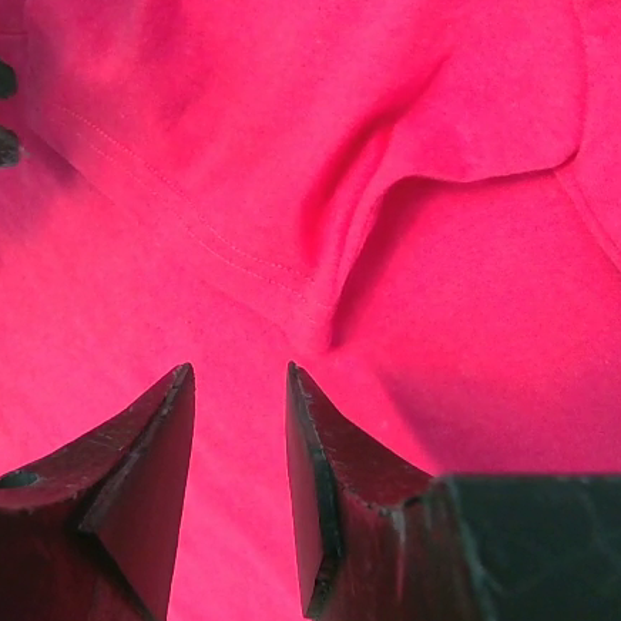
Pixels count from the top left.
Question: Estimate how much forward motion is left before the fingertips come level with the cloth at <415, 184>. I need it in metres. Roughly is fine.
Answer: Estimated 0.05 metres.

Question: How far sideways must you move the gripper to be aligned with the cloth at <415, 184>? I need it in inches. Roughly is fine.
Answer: Should be 2 inches right.

